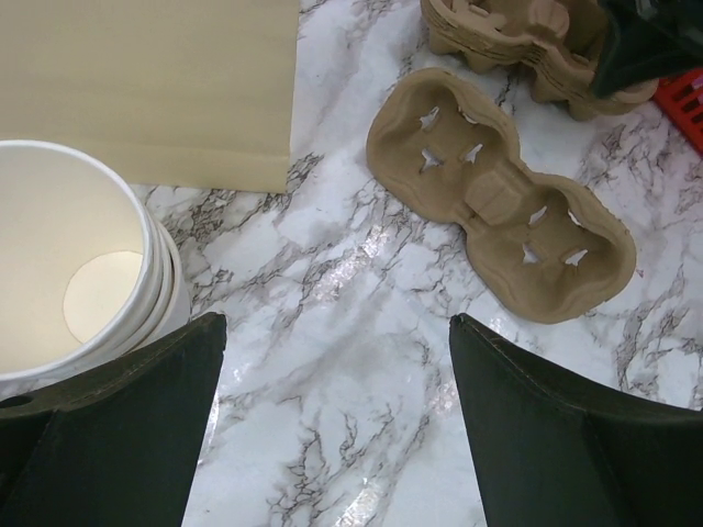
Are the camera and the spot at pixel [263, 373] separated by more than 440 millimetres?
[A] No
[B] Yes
A
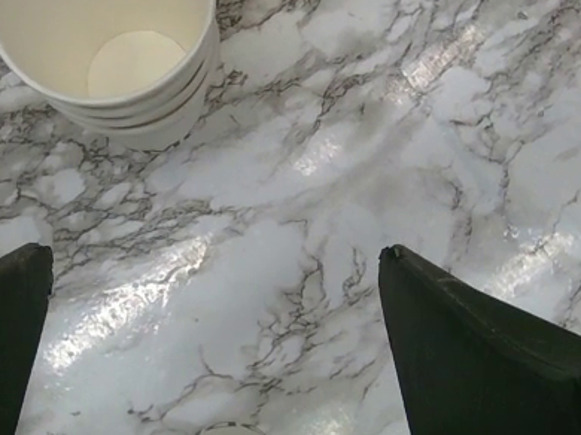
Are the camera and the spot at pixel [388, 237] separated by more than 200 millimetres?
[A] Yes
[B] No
A
